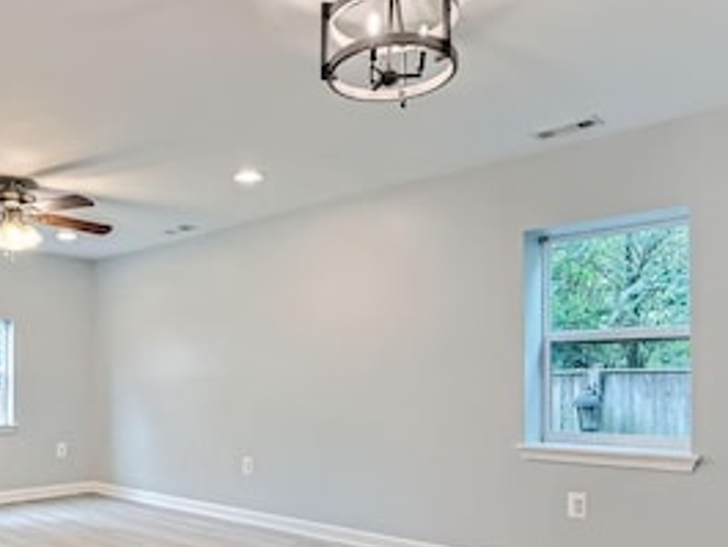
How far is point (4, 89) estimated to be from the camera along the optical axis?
9.80 ft

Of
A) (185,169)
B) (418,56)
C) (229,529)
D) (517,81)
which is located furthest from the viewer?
(229,529)

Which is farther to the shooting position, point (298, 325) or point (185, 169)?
point (298, 325)

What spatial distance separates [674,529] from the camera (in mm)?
3691

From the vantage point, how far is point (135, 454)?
628cm

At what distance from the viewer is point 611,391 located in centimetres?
415

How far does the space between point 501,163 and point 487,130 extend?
1.81ft

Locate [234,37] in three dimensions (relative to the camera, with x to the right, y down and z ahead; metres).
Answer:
(-0.48, -0.82, 2.72)

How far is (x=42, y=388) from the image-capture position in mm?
6313

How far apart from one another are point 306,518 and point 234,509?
2.42 ft

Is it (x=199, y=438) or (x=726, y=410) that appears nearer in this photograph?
(x=726, y=410)

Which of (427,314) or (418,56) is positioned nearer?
(418,56)

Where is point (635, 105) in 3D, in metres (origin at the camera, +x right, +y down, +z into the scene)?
(1.15, -0.70, 3.71)

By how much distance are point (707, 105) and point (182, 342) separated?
13.0ft

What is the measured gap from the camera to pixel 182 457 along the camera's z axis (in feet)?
19.4

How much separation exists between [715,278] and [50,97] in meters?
3.08

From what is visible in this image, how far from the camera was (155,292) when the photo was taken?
6295mm

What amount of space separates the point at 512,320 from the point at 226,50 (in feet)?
7.38

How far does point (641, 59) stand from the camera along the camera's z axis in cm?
320

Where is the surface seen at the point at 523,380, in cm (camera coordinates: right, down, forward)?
(82, 61, 422)

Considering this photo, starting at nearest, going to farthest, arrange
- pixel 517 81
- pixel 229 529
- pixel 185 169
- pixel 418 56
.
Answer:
pixel 418 56, pixel 517 81, pixel 185 169, pixel 229 529

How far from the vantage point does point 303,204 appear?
524 cm

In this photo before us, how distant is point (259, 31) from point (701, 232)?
231 cm
